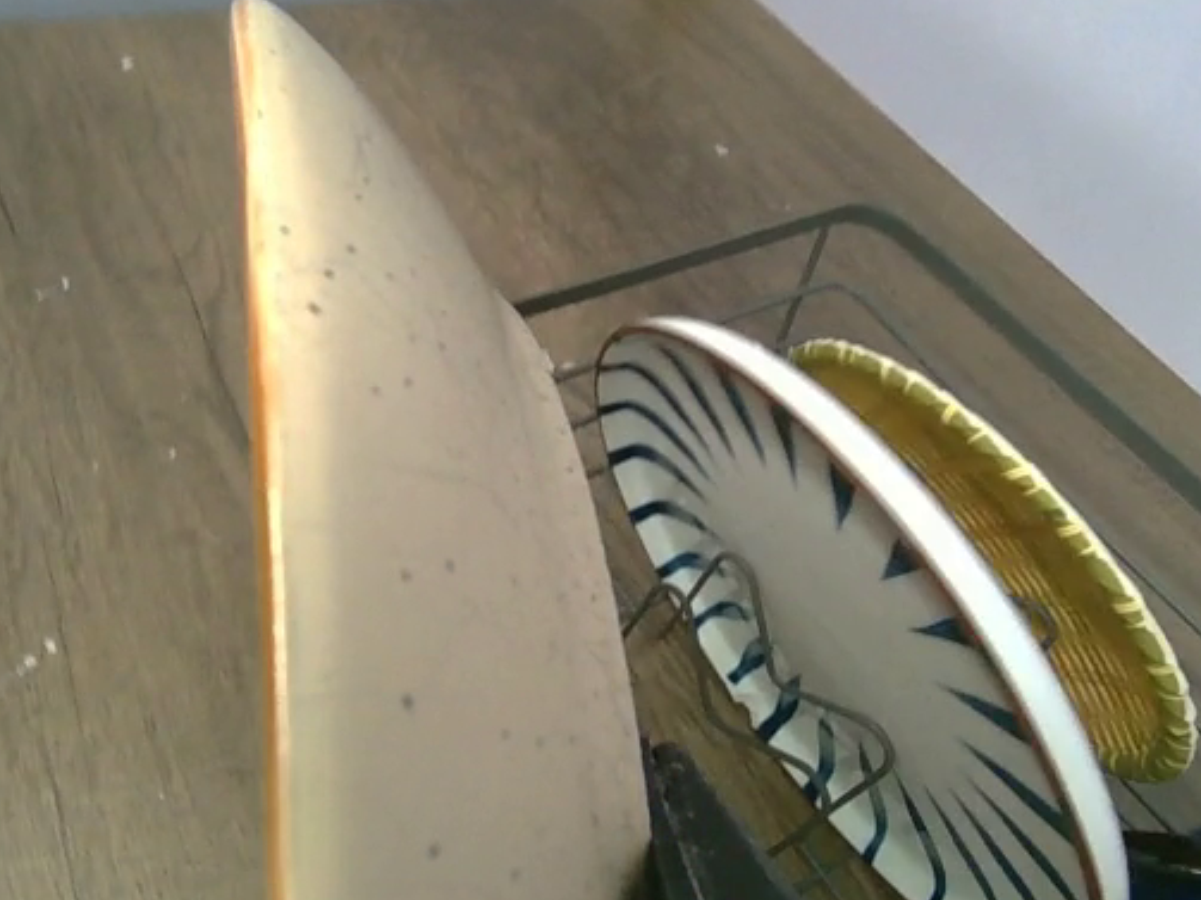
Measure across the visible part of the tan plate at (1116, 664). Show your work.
Physical size ≈ 14.7 cm
Opposite edges: (869, 348), (1188, 765)
Apparent size = √((1188 - 869)² + (765 - 348)²) = 525 px
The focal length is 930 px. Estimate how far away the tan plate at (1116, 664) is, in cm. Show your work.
Distance = focal length × physical size / apparent size = 930 × 14.7 / 525 = 26.0 cm
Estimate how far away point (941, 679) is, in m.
0.212
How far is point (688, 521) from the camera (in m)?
0.317
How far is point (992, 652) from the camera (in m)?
0.172
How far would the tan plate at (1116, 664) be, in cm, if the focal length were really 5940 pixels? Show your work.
Distance = focal length × physical size / apparent size = 5940 × 14.7 / 525 = 166.3 cm
